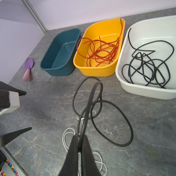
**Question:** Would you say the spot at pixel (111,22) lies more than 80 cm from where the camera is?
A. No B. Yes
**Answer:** A

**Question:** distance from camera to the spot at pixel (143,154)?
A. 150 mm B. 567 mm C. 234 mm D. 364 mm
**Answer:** C

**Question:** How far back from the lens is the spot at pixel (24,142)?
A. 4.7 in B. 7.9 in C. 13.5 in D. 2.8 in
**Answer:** C

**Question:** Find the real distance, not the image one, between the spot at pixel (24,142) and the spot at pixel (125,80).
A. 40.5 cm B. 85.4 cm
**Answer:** A

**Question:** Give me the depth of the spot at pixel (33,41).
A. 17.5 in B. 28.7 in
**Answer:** B

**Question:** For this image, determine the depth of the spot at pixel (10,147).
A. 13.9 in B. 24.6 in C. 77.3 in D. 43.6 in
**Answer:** A

